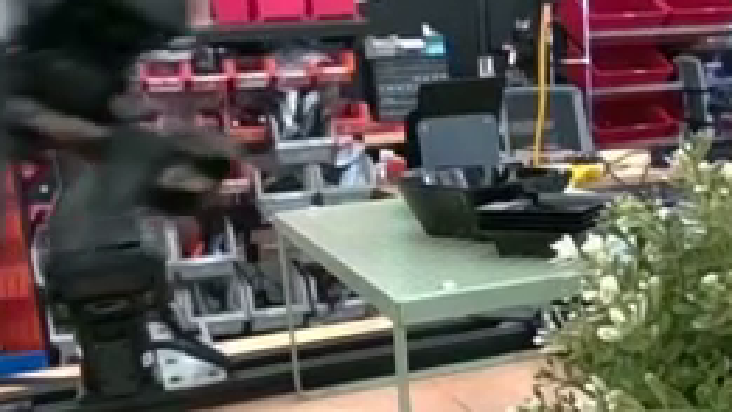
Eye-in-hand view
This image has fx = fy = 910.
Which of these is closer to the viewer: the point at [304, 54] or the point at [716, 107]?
the point at [304, 54]
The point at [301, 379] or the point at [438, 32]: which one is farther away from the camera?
the point at [438, 32]
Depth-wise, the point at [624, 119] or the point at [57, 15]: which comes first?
the point at [57, 15]
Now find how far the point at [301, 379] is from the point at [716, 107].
3.09 metres
